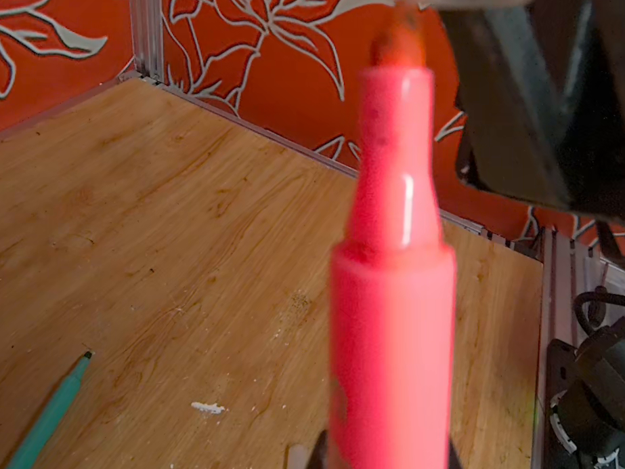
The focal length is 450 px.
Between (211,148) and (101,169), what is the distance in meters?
0.144

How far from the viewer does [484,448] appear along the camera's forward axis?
0.439 metres

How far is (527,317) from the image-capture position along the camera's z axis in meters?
0.556

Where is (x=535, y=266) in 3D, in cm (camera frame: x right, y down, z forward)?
(32.0, 4.2, 62.0)

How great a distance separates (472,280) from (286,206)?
0.264 meters

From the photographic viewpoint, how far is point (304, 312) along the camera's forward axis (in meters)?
0.516

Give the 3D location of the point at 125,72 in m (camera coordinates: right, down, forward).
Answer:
(-0.315, -0.265, 0.814)

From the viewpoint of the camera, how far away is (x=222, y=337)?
48.3 cm

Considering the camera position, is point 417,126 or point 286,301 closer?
point 417,126

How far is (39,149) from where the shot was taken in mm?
627

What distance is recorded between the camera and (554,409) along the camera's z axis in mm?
462

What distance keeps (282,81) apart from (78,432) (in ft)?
1.753

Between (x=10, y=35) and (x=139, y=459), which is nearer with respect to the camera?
(x=139, y=459)

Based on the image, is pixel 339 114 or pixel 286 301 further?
pixel 339 114

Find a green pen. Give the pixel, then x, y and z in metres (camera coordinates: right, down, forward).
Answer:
[35, 438], at (-0.205, 0.141, 0.392)

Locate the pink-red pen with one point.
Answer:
[391,363]

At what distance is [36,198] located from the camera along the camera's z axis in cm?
57.1

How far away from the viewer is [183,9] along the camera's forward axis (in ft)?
2.490

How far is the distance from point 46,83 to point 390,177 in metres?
0.772
